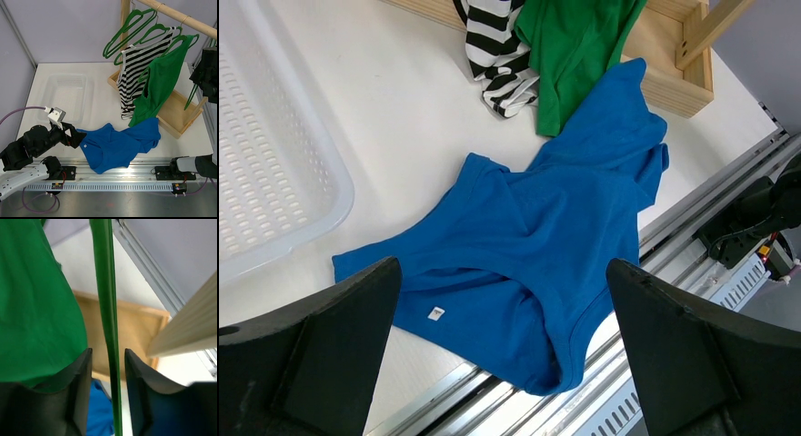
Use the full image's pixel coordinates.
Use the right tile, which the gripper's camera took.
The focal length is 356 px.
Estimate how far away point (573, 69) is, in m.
0.485
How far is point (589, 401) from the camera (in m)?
0.386
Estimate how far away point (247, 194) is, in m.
0.358
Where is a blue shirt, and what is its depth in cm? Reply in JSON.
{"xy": [547, 245], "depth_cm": 40.9}
